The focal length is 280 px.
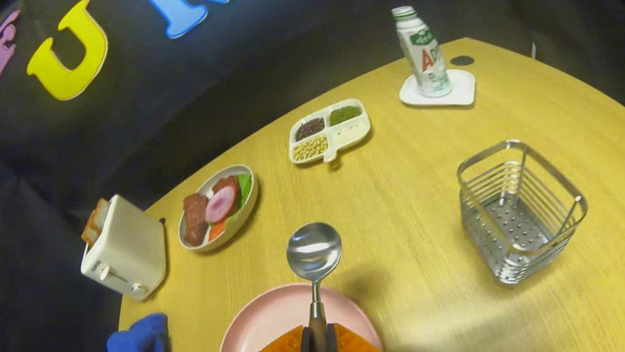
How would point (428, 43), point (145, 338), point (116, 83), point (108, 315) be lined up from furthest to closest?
1. point (108, 315)
2. point (116, 83)
3. point (428, 43)
4. point (145, 338)

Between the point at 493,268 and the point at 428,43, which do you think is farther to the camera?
the point at 428,43

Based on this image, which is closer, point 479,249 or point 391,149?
point 479,249

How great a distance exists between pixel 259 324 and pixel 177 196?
54.8 cm

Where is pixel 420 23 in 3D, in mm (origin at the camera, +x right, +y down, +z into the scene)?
(164, -291, 352)

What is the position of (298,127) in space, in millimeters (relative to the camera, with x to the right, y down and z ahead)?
(-31, -123, 596)

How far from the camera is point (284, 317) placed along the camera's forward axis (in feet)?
0.866

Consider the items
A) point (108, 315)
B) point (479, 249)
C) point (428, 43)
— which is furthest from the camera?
point (108, 315)

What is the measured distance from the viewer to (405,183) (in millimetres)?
344

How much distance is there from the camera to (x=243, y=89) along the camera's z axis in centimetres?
63.5

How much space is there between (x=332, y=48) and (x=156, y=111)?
1.524ft

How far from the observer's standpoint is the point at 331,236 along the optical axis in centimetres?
17.1

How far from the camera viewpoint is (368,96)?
58.6 centimetres

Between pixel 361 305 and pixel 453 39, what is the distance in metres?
0.792

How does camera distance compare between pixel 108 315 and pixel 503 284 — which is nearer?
pixel 503 284

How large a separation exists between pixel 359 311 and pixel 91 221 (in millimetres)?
520

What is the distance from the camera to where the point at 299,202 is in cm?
42.1

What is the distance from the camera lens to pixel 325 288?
0.246 metres

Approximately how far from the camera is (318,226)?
180mm

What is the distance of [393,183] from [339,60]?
1.448 ft

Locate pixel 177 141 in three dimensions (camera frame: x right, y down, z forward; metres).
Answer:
(-0.360, -0.118, 0.681)

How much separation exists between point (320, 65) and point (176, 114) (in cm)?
38.0

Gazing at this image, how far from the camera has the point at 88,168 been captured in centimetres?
64.1
